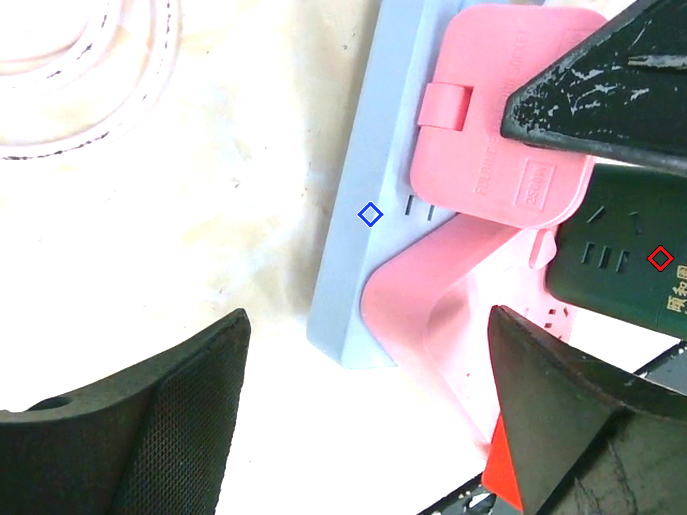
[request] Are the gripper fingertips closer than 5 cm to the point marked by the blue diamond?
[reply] Yes.
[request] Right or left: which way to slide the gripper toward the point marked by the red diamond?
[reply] Right.
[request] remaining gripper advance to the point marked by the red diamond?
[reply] Roughly 2 cm.
